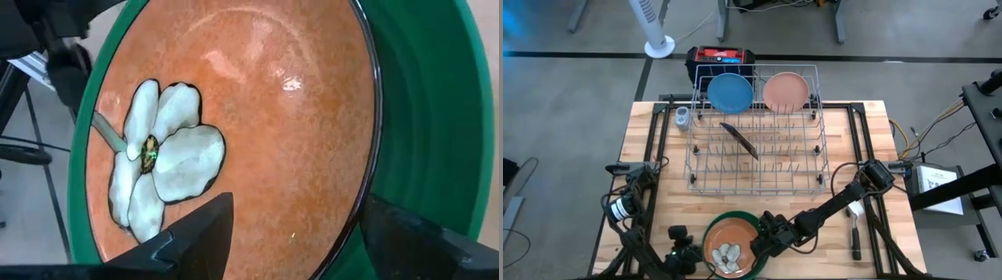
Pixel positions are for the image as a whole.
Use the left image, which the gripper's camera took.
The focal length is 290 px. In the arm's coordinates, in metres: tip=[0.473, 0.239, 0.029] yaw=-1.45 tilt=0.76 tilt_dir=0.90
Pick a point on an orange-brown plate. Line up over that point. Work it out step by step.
Orange-brown plate: at (264, 132)
Where the gripper would land: (329, 203)
Error right in the picture ≈ -0.040 m
Error up in the picture ≈ 0.039 m
Picture right, in the arm's axes = (cos(yaw), sin(yaw)) = (cos(-1.45), sin(-1.45)) = (0.121, -0.993)
Picture up, in the arm's axes = (-sin(yaw), cos(yaw)) = (0.993, 0.121)
Move = error right × picture right + error up × picture up = -0.040 × (0.121, -0.993) + 0.039 × (0.993, 0.121) = (0.034, 0.044) m
New position = tip + move = (0.473, 0.239) + (0.034, 0.044) = (0.507, 0.283) m
Length of the move = √(0.034² + 0.044²) = 0.056 m
Lined up before moving (within 0.02 m)? 0.056 ≥ 0.02, so no
